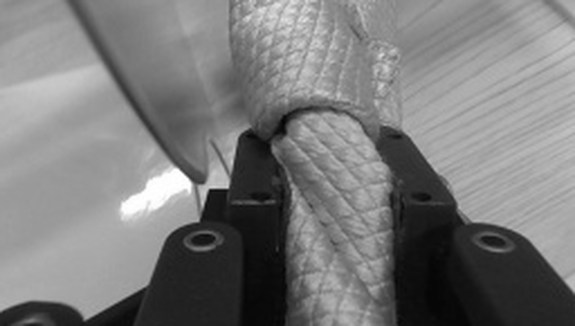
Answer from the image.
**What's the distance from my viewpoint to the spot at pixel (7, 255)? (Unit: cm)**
14.7 cm

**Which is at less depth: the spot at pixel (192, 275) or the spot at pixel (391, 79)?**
the spot at pixel (192, 275)

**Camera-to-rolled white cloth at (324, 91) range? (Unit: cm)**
9.5 cm

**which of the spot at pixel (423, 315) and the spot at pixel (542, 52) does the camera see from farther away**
the spot at pixel (542, 52)

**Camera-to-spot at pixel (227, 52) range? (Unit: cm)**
16.7 cm

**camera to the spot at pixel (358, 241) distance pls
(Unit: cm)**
8.1 cm

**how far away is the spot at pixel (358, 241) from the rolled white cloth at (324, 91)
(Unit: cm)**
3.1 cm

